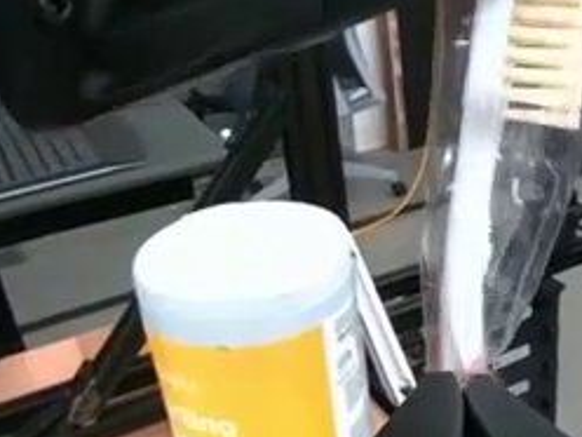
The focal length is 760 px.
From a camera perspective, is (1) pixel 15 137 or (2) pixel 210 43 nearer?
(2) pixel 210 43

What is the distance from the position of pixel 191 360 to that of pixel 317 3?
260mm

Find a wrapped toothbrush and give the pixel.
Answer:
(517, 172)

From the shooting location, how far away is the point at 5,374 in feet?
2.26

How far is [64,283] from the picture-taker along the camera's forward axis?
266.7cm

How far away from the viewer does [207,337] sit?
13.55 inches

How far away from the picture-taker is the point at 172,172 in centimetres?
98.6

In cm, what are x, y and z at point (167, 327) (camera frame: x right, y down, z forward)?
(-5.5, 5.0, 35.2)

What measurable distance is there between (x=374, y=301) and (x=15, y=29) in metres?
0.50

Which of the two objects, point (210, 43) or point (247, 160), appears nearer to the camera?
point (210, 43)

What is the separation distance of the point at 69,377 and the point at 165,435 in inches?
4.70

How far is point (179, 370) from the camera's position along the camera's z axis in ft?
1.17

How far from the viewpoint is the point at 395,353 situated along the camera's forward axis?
1.918 feet

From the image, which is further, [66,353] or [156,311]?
[66,353]

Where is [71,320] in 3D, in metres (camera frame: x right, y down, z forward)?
(-0.660, 0.316, 2.393)

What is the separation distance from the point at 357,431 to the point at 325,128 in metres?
0.26

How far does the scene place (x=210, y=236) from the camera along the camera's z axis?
39.5 cm

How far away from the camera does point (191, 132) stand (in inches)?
43.64
